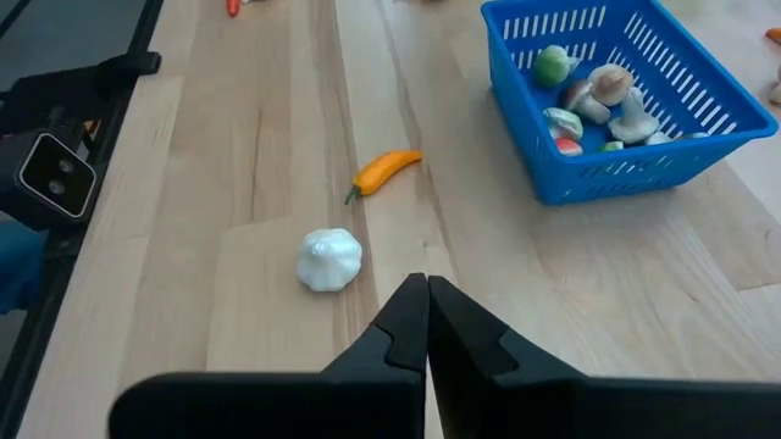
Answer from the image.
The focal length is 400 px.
[INFO] sideways move to the orange pepper seen at column 381, row 171: left: 1.8 cm
[INFO] the garlic bulb seen at column 330, row 259 distance from fingertips: 10.7 cm
[INFO] the orange pepper seen at column 381, row 171 camera range: 25.5 cm
